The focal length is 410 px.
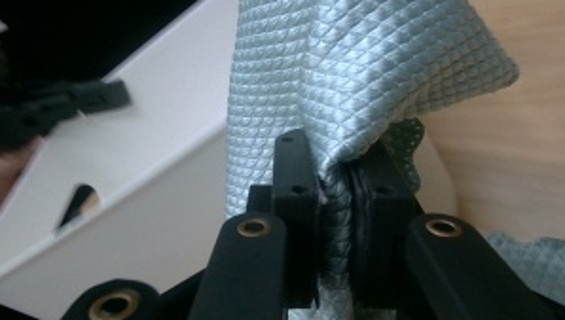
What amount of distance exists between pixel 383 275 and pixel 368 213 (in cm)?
1.3

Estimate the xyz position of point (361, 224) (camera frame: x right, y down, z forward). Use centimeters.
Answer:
(1.5, 1.2, 8.0)

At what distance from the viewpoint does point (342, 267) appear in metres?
0.086

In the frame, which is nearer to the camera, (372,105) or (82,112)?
(372,105)

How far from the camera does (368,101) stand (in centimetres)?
8.6

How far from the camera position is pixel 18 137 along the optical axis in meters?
0.321

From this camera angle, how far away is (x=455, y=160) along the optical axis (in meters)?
0.264

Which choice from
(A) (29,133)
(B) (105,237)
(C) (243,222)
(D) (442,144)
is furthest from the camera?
(A) (29,133)

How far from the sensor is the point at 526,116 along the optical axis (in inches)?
9.92

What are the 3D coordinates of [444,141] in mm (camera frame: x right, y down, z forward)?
(110, -13, 279)

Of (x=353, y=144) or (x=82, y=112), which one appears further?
(x=82, y=112)

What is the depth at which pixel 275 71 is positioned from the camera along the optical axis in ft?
0.338

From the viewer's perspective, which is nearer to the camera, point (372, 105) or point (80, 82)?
point (372, 105)

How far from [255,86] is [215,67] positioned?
235mm

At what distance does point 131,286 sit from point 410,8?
0.241 ft

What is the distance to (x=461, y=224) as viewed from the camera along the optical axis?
7.3 cm

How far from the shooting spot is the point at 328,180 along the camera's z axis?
88 millimetres

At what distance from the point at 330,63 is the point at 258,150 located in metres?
0.039

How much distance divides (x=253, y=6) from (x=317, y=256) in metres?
0.062

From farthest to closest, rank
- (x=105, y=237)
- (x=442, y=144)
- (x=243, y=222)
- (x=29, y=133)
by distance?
1. (x=29, y=133)
2. (x=442, y=144)
3. (x=105, y=237)
4. (x=243, y=222)

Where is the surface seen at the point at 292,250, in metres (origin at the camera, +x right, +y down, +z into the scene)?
(0.002, 0.018, 0.081)

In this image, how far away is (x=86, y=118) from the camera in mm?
343

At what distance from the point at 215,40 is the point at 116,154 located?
132 mm
